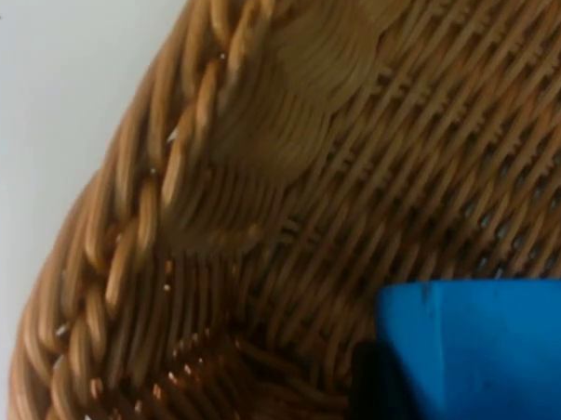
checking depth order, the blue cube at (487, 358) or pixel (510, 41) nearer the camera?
The blue cube at (487, 358)
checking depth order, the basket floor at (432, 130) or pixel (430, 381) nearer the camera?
Pixel (430, 381)
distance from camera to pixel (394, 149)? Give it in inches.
6.0 in
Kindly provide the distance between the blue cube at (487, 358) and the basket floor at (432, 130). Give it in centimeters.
7.5 cm
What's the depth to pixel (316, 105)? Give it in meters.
0.138 m
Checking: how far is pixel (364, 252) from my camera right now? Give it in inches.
6.1 in
